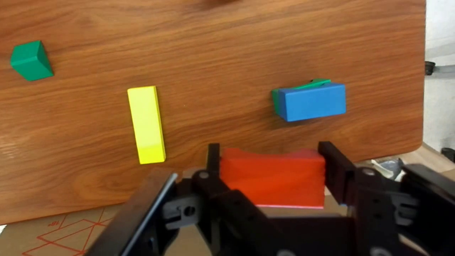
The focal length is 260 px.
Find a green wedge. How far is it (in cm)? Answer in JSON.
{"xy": [31, 61], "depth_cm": 27.6}
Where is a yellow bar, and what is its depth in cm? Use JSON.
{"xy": [146, 124], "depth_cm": 30.2}
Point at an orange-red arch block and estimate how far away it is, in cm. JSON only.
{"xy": [273, 179], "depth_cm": 15.5}
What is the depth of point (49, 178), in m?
0.333
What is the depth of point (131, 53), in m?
0.300
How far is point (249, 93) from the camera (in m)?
0.319
